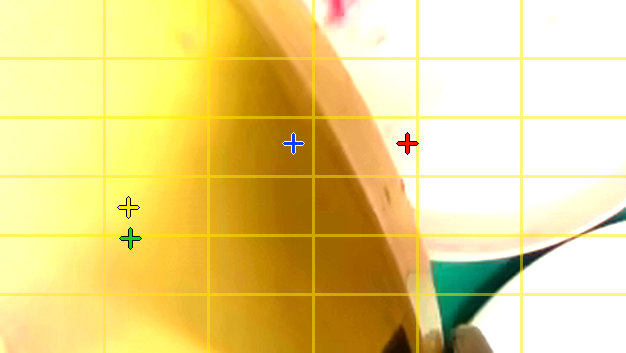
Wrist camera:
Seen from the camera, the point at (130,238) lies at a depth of 13.1 cm.
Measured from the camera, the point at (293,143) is 10.6 cm away.
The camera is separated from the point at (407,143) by 22.8 cm.
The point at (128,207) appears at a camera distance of 12.8 cm.
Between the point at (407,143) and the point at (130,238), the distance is 12.0 cm.
